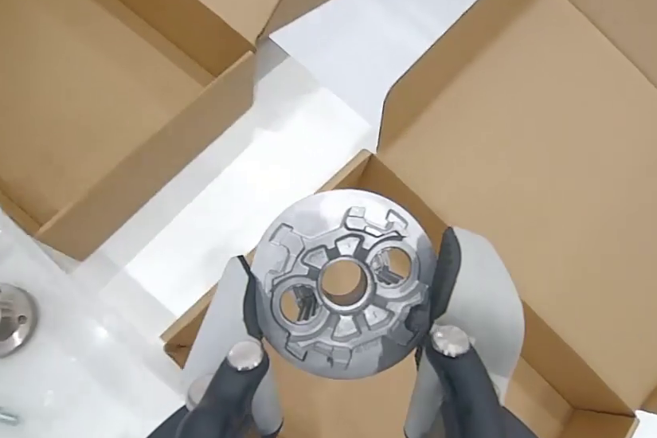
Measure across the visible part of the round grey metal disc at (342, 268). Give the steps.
Real size ≈ 5.9 cm
Edges: (327, 377), (354, 189)
Size in pixels = √((354 - 327)² + (377 - 189)²) = 190 px
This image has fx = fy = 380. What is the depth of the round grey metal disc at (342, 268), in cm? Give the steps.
Depth = focal length · real size / size in pixels = 380 · 5.9 / 190 = 11.8 cm
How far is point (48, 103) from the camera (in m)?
0.320
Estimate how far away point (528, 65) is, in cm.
29.6
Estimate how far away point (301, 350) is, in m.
0.118
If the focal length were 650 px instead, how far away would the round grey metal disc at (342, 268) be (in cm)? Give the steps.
Depth = focal length · real size / size in pixels = 650 · 5.9 / 190 = 20.2 cm
